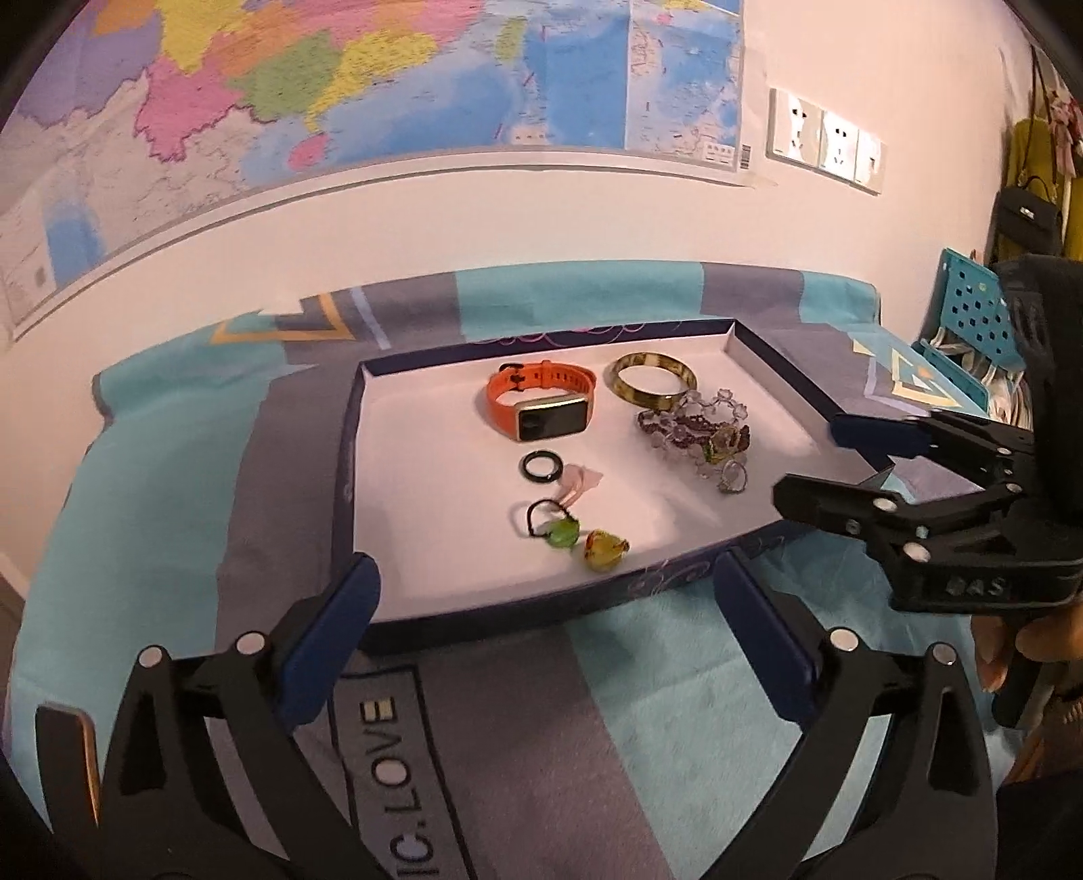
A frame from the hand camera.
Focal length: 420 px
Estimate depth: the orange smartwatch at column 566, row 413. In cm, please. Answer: About 23.7 cm.
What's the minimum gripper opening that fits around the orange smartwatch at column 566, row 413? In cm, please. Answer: About 6.1 cm.
